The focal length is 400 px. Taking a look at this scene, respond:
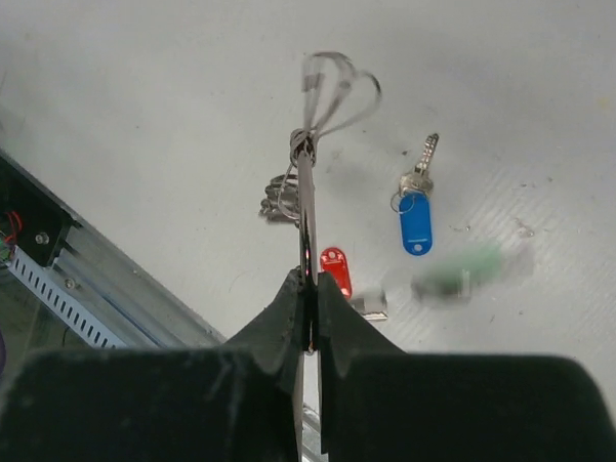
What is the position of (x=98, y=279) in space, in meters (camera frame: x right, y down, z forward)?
(-0.222, 0.051, 0.426)

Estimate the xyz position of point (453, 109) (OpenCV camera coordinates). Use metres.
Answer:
(0.104, -0.088, 0.283)

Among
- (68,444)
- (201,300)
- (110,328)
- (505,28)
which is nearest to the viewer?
(68,444)

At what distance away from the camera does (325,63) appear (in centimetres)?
30.7

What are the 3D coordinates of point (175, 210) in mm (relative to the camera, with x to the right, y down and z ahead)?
(-124, -19, 376)

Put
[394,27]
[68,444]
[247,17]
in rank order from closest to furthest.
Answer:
[68,444]
[394,27]
[247,17]

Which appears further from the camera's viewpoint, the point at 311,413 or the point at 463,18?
the point at 463,18

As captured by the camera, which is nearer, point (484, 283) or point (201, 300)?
point (484, 283)

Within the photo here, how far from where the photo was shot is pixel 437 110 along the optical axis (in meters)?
0.287

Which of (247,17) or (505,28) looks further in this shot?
(247,17)

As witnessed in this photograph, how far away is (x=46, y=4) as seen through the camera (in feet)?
1.264

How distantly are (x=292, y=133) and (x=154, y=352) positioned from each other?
0.293m

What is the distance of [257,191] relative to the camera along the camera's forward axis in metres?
0.345

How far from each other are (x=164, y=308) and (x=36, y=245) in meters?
0.168

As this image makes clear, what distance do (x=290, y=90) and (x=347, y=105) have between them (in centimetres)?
4.9

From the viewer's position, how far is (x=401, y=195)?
0.997 ft

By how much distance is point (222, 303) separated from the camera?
37.6 centimetres

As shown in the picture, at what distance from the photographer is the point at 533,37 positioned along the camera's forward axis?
0.852 ft

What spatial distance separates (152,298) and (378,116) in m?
0.282

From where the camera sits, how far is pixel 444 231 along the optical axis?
299 millimetres

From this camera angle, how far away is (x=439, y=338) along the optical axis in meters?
0.314

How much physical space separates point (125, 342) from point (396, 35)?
0.394m

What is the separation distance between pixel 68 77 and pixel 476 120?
378mm
